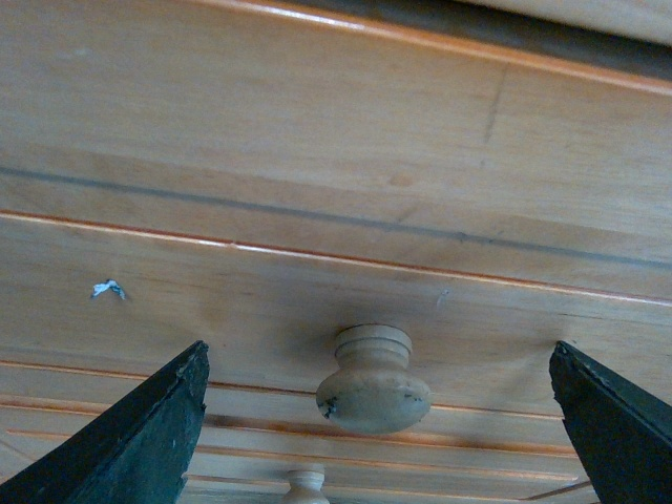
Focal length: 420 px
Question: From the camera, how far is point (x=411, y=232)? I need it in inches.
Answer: Looks like 2.8 in.

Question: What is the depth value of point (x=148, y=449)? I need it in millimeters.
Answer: It's roughly 73 mm from the lens.

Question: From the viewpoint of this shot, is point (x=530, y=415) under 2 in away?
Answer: no

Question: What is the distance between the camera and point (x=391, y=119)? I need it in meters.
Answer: The depth is 0.057 m.

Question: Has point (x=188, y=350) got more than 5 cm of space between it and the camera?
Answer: yes

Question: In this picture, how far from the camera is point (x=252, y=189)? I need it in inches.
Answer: It's roughly 2.6 in from the lens.

